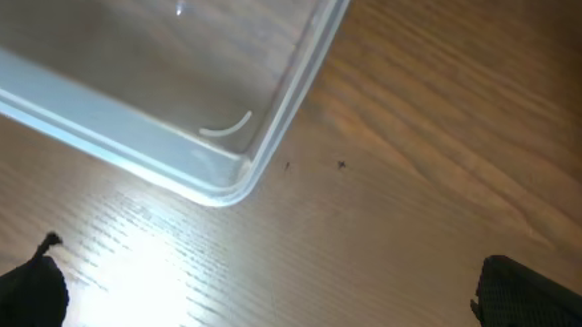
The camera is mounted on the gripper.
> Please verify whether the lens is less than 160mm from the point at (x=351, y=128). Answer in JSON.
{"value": false}
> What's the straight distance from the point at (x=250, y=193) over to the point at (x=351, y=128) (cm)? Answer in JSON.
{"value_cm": 8.5}
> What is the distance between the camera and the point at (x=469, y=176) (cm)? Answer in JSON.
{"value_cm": 31.2}
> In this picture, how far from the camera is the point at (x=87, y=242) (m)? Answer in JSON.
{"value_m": 0.309}
